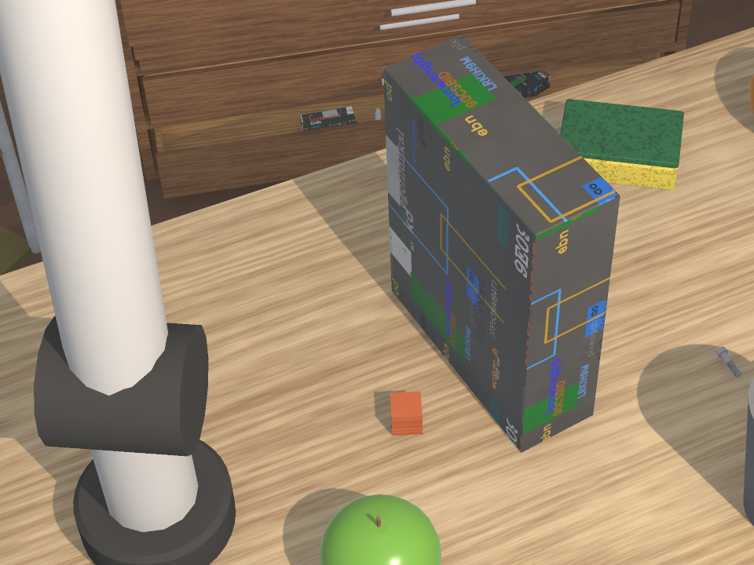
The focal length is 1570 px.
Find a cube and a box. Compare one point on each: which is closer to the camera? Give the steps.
Cube: pixel (406, 413), depth ≈ 106.7 cm
Box: pixel (497, 238), depth ≈ 95.2 cm
Compare the depths: 95.2 < 106.7
Closer to the camera: box
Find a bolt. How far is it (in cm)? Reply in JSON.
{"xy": [728, 361], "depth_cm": 110.7}
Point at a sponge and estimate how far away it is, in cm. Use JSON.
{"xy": [626, 141], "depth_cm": 121.8}
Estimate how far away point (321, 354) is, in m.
1.130
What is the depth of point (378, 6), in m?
2.096
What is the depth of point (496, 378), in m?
1.050
